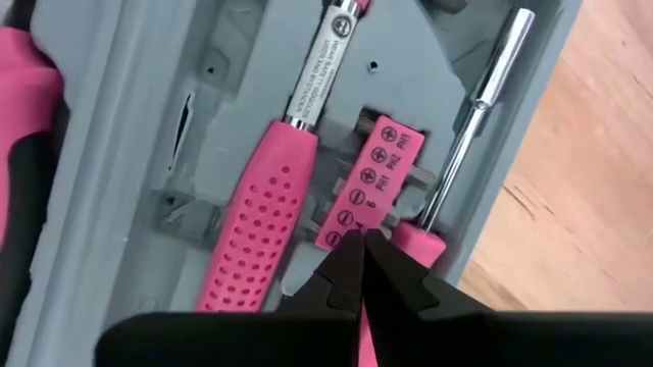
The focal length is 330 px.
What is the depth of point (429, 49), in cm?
10.7
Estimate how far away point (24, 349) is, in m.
0.10
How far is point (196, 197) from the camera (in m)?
0.11
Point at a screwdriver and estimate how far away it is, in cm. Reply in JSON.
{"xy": [471, 127], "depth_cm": 11.4}
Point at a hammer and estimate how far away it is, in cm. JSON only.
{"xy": [22, 87], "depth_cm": 8.8}
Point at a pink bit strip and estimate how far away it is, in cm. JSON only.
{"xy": [374, 178], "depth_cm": 10.6}
